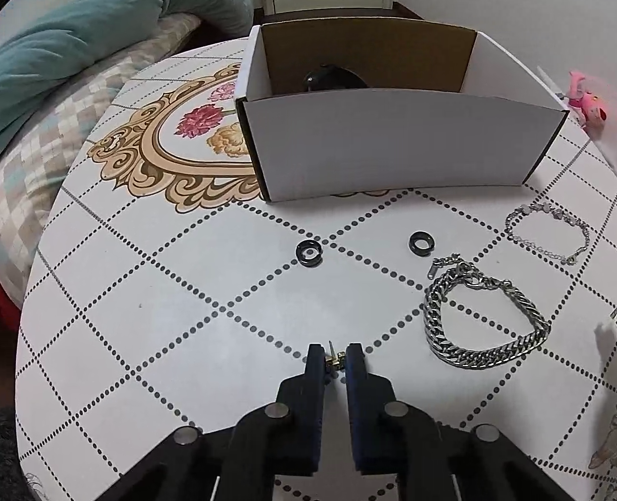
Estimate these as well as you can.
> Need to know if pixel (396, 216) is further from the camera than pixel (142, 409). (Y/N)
Y.
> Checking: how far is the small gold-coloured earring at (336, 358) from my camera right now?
The camera is 4.9 in from the small gold-coloured earring at (336, 358).
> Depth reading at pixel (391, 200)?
Pixel (391, 200) sits about 6.5 in away.
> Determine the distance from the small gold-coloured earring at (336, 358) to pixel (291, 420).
Around 2.4 in.
